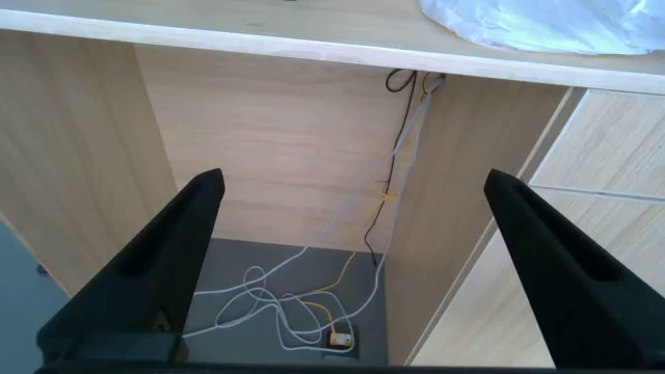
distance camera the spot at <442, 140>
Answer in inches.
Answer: approximately 29.8 in
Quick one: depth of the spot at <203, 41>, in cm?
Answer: approximately 32.3 cm
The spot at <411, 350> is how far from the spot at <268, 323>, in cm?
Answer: approximately 50.1 cm
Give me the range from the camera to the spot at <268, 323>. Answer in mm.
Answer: approximately 1135 mm
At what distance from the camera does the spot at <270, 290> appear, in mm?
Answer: approximately 1217 mm
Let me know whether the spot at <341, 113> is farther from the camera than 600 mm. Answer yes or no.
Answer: yes
